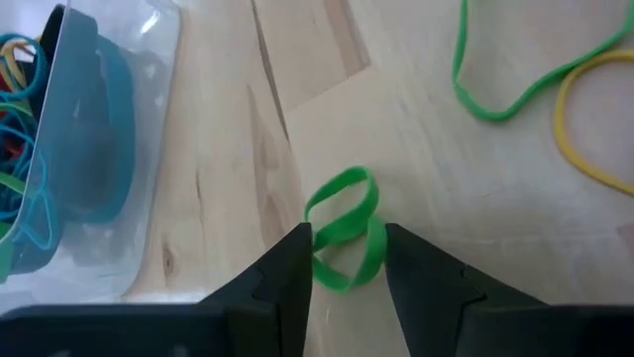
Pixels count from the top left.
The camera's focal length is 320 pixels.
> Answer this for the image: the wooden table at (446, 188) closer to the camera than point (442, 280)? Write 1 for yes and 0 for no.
0
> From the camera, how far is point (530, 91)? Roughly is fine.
10 centimetres
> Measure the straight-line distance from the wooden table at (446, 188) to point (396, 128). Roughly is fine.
3 centimetres
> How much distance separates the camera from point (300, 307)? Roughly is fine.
8 centimetres
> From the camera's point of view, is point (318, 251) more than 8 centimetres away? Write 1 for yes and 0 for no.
1
